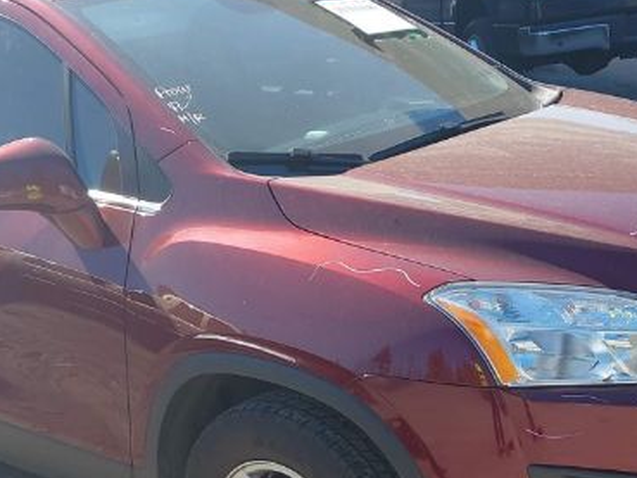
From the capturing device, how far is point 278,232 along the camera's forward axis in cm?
307

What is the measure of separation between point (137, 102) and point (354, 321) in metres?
0.98

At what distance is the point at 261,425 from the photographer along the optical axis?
300cm

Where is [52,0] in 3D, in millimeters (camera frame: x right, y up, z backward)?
(-776, 692, -3747)

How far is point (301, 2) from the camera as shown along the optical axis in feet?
13.9

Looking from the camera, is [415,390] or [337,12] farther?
[337,12]

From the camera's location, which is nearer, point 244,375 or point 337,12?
point 244,375

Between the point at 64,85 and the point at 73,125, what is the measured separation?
0.12 meters

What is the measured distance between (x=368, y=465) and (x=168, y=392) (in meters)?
0.62

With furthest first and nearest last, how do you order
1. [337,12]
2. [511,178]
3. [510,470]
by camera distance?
1. [337,12]
2. [511,178]
3. [510,470]

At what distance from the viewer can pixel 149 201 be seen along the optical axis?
131 inches

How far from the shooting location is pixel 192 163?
3.29m

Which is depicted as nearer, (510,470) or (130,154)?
(510,470)

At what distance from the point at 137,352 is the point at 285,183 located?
59 centimetres

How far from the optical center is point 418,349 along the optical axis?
2751 mm

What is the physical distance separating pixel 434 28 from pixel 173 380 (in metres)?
1.95

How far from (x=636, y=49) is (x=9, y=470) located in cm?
700

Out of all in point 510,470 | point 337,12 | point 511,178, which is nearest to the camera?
point 510,470

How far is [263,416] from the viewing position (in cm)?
300

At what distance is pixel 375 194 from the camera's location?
3.09 metres

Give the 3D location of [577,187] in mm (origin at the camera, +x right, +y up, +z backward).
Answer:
(634, 125, -3155)

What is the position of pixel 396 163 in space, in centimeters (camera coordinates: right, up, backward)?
(20, 20, -336)

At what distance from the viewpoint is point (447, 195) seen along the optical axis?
307 cm
